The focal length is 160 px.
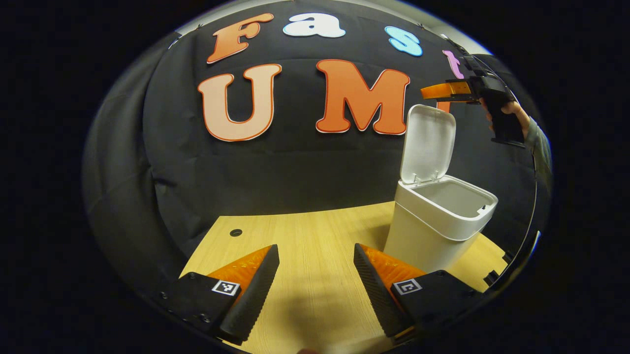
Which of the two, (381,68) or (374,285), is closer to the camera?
(374,285)

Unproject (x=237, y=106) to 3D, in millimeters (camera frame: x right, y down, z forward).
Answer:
(-250, -272, 409)

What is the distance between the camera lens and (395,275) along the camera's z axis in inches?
3.10

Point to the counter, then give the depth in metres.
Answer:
[304,255], 0.469 metres

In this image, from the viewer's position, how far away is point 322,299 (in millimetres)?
312

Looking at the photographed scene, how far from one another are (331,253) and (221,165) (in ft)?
1.720

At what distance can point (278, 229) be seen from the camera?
59.0cm

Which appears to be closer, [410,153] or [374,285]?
[374,285]

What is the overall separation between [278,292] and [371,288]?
388mm

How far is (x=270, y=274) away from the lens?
0.355 ft

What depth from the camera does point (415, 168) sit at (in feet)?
1.002

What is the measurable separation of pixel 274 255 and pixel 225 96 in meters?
0.537

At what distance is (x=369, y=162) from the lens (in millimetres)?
586

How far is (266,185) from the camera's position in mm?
571

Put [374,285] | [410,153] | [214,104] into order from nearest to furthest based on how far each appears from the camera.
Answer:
[374,285]
[410,153]
[214,104]

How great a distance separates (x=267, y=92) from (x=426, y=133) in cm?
46.1

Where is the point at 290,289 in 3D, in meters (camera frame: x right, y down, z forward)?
(-0.070, 0.345, 0.337)

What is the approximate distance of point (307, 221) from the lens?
2.112 ft
